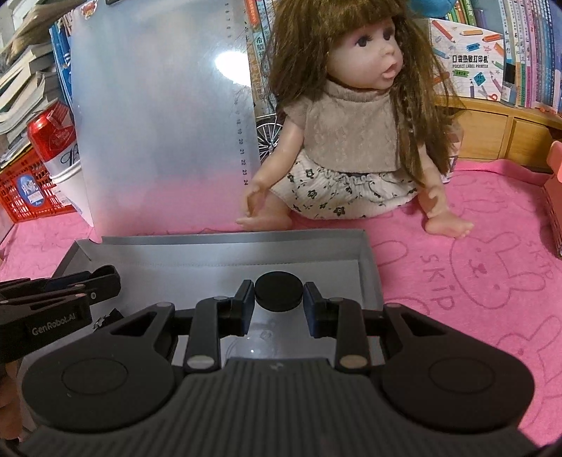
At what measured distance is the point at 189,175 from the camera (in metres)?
0.266

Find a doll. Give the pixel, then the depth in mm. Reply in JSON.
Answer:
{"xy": [351, 123], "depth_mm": 207}

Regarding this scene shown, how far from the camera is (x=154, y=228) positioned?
11.07 inches

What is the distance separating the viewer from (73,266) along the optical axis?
22.5cm

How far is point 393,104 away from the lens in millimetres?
190

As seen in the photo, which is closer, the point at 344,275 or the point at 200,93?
the point at 344,275

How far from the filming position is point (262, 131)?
275 millimetres

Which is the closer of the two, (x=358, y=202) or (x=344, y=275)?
(x=344, y=275)

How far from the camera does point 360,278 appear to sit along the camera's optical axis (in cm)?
18.5

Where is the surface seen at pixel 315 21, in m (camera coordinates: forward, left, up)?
(0.136, -0.025, 0.135)

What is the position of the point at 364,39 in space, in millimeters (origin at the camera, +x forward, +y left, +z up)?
(145, -62, 131)

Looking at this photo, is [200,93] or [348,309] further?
[200,93]

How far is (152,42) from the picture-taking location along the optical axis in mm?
214

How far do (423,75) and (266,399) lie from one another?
24.1 centimetres

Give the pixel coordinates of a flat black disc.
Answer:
[279, 291]

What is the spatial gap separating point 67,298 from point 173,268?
111 mm

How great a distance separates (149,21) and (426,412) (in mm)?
358

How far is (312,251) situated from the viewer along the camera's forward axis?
200 millimetres

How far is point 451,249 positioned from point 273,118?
219 millimetres
